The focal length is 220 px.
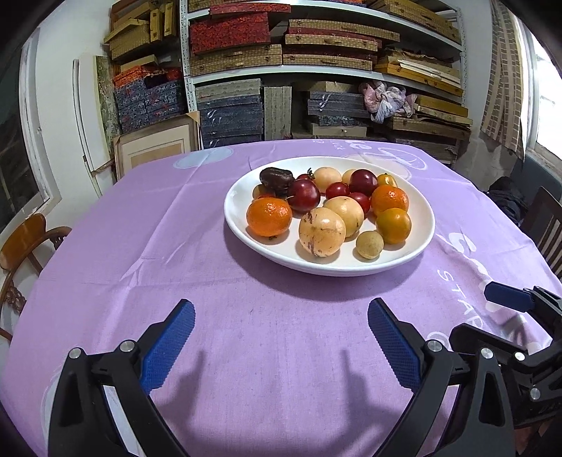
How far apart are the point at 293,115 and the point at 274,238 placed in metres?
1.289

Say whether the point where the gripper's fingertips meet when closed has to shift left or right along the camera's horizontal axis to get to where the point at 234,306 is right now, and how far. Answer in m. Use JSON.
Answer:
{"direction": "left", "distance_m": 0.041}

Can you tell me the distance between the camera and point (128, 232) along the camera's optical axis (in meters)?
0.273

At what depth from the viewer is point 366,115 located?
42.96 inches

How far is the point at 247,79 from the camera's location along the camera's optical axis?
99.2 cm

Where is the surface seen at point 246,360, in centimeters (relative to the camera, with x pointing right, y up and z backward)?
(-2.6, -9.0, -14.0)

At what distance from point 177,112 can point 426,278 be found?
4.864ft

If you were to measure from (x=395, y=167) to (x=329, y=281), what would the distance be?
371mm

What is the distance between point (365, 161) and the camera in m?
0.443

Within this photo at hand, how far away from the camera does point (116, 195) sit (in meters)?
0.391

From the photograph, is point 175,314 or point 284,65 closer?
point 175,314

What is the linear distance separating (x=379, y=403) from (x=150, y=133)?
148.1cm

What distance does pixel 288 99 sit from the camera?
3.573ft

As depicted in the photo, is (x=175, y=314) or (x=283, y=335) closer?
(x=175, y=314)

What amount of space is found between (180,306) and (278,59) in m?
1.292

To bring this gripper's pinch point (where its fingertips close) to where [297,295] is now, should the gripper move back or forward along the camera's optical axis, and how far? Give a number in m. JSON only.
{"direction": "forward", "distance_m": 0.055}

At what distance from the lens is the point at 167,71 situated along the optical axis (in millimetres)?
1069

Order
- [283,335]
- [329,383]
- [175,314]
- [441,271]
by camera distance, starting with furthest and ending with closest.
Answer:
[441,271], [283,335], [329,383], [175,314]

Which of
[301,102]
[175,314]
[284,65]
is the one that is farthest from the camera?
[301,102]

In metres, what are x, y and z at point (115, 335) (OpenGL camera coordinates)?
(-0.159, -0.093, -0.145)

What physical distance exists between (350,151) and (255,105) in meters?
0.883

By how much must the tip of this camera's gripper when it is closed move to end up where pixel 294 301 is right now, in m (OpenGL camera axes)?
(0.011, -0.019, -0.050)

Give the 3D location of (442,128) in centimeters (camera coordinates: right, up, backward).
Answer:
(105.6, 72.7, -98.8)

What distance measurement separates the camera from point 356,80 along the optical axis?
1.081 metres

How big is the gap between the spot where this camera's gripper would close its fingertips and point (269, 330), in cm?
4.9

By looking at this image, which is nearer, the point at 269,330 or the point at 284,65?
the point at 269,330

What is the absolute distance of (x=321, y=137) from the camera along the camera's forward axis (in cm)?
119.4
